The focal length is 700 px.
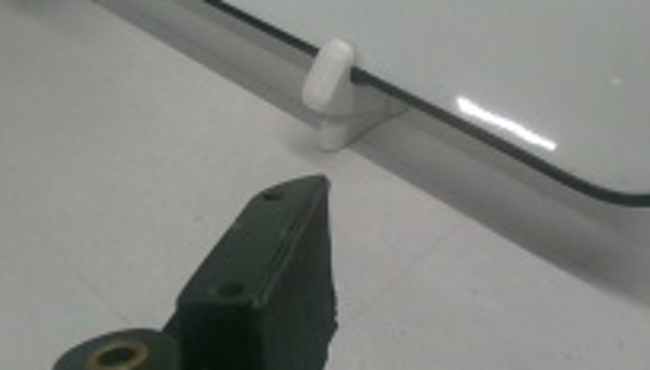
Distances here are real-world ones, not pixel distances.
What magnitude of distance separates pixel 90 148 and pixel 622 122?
0.176 m

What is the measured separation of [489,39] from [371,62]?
4.0 centimetres

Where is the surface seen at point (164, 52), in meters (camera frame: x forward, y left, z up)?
(0.291, 0.062, 0.053)

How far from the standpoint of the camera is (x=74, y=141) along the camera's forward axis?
25.5cm

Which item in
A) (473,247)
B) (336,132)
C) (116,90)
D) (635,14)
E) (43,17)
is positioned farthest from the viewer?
(43,17)

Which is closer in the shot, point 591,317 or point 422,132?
point 591,317

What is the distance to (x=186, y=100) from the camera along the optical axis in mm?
265

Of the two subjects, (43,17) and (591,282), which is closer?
(591,282)

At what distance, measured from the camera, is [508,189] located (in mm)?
208

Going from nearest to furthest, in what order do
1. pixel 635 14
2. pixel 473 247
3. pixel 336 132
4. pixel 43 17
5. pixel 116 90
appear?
pixel 635 14 → pixel 473 247 → pixel 336 132 → pixel 116 90 → pixel 43 17

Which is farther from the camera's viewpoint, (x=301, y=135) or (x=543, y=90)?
(x=301, y=135)

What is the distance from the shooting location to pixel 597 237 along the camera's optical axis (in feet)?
0.624

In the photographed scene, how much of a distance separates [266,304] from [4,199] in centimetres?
19.1

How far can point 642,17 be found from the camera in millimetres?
161

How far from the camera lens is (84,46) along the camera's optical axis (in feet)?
0.990

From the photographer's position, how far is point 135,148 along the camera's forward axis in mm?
249

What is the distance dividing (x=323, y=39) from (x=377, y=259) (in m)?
0.075

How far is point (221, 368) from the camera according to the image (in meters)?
0.072

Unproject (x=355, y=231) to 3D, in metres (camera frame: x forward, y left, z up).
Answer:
(0.206, -0.010, -0.014)

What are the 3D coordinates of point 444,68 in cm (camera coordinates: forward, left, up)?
(19.7, -3.5, 3.3)

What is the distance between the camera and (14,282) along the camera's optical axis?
21.1 centimetres
